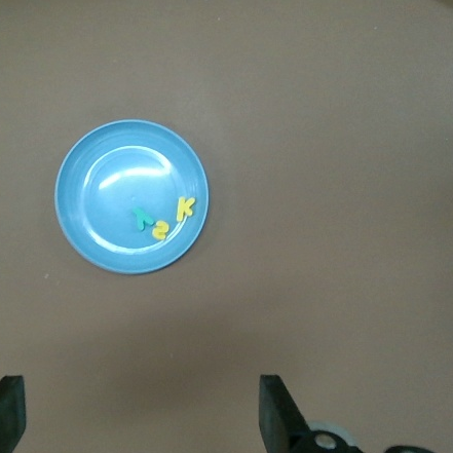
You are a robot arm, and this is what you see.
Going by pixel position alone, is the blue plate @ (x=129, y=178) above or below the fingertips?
Above.
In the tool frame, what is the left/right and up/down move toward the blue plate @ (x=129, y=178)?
Left: 42mm, up: 104mm.
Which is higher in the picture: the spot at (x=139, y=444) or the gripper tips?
The gripper tips.
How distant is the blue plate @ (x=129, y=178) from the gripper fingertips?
396mm.
